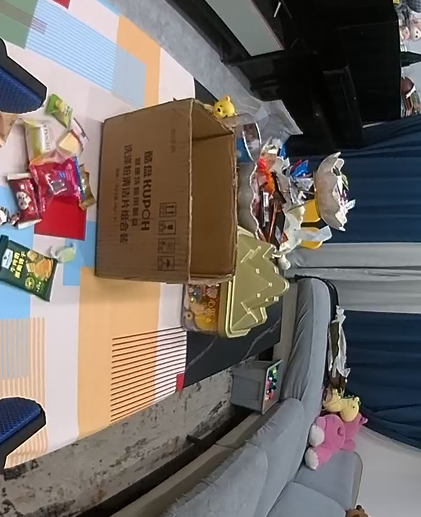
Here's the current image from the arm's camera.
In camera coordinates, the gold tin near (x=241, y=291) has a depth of 64.0 cm.
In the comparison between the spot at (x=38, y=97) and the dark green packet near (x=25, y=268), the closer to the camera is the spot at (x=38, y=97).
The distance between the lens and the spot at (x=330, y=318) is 222.8 cm.
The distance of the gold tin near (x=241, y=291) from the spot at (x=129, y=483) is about 99.6 cm.
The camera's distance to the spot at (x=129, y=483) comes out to 112.6 cm.
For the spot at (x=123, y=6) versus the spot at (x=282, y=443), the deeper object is the spot at (x=282, y=443).
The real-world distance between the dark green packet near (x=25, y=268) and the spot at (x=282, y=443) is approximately 153.4 cm.
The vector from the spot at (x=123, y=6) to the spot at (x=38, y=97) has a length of 139.6 cm.
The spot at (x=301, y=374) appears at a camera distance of 201.1 cm.
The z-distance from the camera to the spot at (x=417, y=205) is 244.4 cm.
